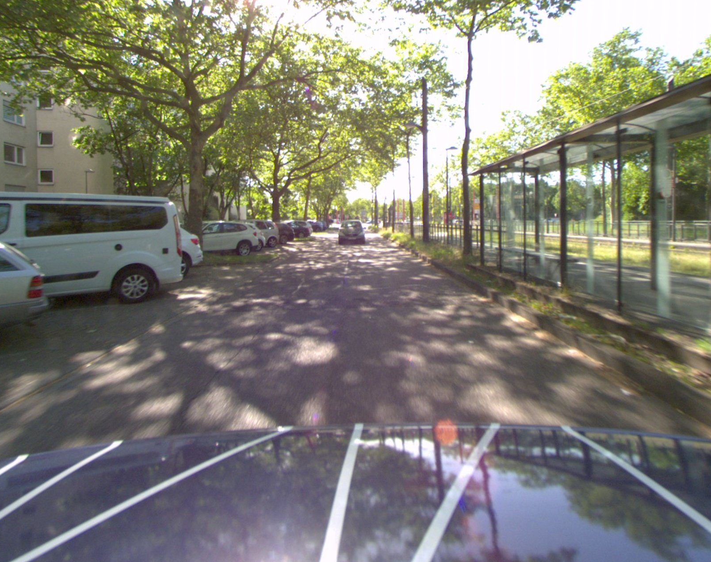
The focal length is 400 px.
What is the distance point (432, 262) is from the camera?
44.3 feet

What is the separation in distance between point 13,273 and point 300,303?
4594 millimetres

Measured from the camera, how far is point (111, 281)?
24.5 ft

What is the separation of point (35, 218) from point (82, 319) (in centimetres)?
187

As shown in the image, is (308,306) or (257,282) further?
(257,282)

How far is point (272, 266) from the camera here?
14799mm

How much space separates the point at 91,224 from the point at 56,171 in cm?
2833

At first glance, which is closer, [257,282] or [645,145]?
[645,145]

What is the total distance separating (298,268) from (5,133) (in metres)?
25.2

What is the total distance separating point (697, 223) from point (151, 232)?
190 feet

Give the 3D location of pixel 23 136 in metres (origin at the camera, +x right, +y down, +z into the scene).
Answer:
(-22.92, -9.99, 26.81)

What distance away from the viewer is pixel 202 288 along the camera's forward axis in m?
10.2

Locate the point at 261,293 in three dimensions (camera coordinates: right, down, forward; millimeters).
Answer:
(-2195, 253, 9610)

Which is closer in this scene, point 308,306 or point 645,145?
point 645,145

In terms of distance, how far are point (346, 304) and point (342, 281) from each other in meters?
2.93

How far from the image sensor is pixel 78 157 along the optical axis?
28.7 m

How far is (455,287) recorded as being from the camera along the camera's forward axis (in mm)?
9653

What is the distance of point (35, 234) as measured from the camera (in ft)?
21.8

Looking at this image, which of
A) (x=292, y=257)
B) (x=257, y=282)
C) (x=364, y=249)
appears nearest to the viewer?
(x=257, y=282)

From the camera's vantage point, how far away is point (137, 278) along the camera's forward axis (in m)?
8.40

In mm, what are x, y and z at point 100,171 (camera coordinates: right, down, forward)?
(-19023, -8210, 29373)

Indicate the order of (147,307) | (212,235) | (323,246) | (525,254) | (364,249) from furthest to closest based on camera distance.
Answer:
(323,246) > (364,249) > (212,235) > (147,307) > (525,254)

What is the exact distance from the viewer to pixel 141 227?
328 inches
